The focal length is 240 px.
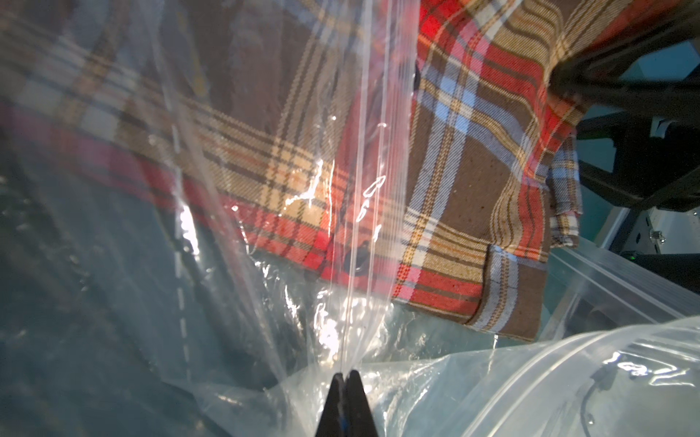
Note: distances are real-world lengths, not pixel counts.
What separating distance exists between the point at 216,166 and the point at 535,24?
0.582 feet

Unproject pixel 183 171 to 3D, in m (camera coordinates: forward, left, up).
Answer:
(0.089, 0.060, 0.017)

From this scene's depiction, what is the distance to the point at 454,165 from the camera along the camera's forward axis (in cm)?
13.3

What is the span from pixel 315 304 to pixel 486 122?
133 millimetres

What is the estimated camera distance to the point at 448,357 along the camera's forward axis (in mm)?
154

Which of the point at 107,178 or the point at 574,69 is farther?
the point at 574,69

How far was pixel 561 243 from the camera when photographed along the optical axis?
181mm

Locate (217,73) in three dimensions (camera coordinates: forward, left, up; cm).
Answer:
(9.0, 4.8, 5.1)

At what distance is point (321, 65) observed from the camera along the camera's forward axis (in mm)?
101

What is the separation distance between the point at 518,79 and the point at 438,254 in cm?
10.6

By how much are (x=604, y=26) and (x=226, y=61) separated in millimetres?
203

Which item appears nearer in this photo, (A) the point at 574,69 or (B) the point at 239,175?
(B) the point at 239,175

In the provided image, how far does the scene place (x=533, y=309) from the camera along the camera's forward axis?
0.163 metres

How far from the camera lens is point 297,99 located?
3.92 inches

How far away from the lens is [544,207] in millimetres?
165

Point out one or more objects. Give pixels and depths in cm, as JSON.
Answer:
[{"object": "shirt", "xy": [473, 170], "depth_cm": 13.8}]

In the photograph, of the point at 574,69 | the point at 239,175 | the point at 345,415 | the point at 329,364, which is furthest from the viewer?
the point at 574,69

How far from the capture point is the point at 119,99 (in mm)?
81
